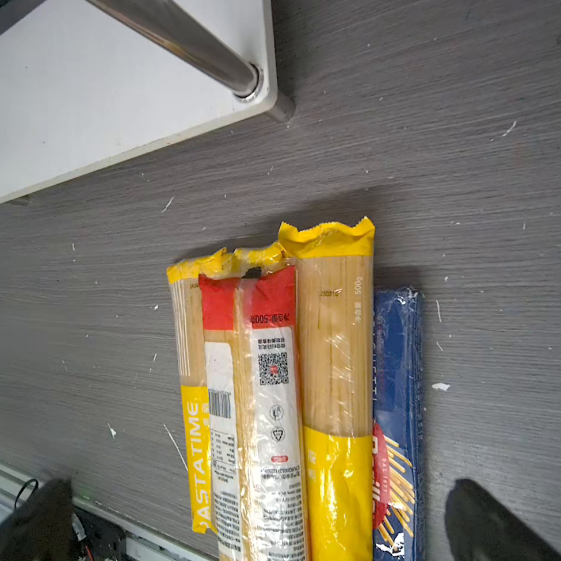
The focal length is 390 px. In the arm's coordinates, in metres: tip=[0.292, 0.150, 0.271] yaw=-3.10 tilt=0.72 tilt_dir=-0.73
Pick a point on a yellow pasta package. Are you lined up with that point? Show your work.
Yellow pasta package: at (331, 250)
Where the gripper would land, going straight down: (443, 348)
Gap right in the picture ≈ -0.073 m
Gap up in the picture ≈ 0.073 m
Picture right, in the arm's axes = (cos(yaw), sin(yaw)) = (cos(-3.10), sin(-3.10)) = (-0.999, -0.042)
Picture up, in the arm's axes = (-sin(yaw), cos(yaw)) = (0.042, -0.999)
Move = gap right × picture right + gap up × picture up = -0.073 × (-0.999, -0.042) + 0.073 × (0.042, -0.999) = (0.076, -0.070) m
New position = tip + move = (0.292, 0.150) + (0.076, -0.070) = (0.368, 0.080) m
Distance to move = √(0.076² + (-0.070)²) = 0.103 m
Lined up (within 0.02 m)? 0.103 ≥ 0.02, so no
